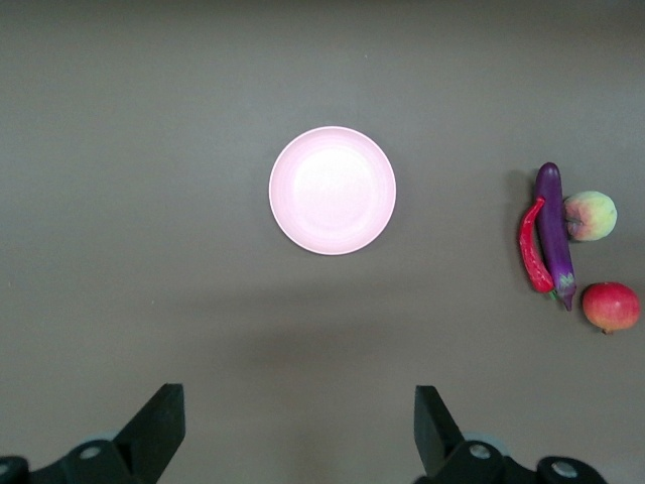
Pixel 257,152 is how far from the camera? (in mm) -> The camera is 617 mm from pixel 257,152.
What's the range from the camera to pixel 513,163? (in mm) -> Pixel 513,163 sits about 643 mm away.
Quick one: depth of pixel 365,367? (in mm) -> About 666 mm from the camera.
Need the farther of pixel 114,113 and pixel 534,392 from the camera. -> Pixel 534,392.
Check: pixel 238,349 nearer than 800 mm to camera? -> yes
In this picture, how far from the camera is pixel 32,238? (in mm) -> I'd say 612 mm.
